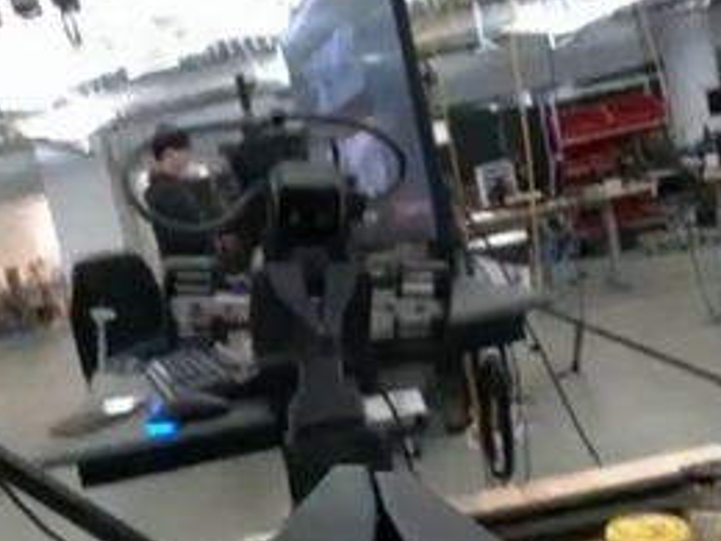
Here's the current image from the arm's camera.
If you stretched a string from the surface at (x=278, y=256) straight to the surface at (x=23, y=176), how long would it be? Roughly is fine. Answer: Looks like 4.84 m.
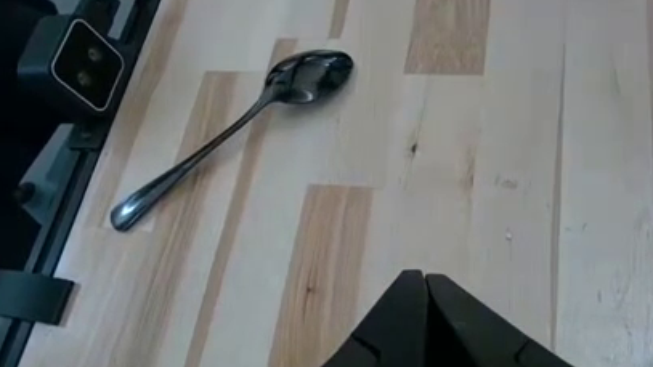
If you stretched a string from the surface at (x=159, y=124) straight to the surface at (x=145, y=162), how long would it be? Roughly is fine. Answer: Looks like 0.03 m.
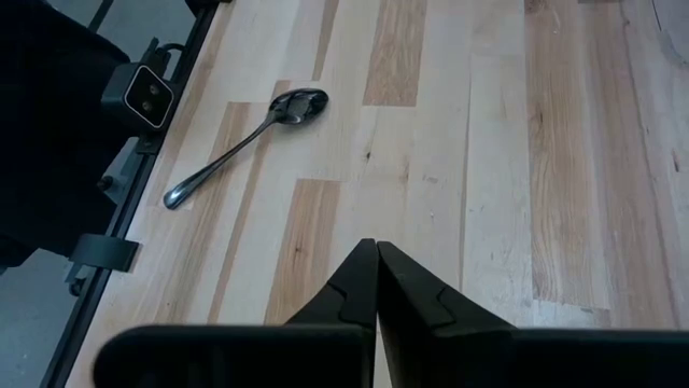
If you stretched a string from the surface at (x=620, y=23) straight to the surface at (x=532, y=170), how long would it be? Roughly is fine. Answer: Looks like 0.16 m.
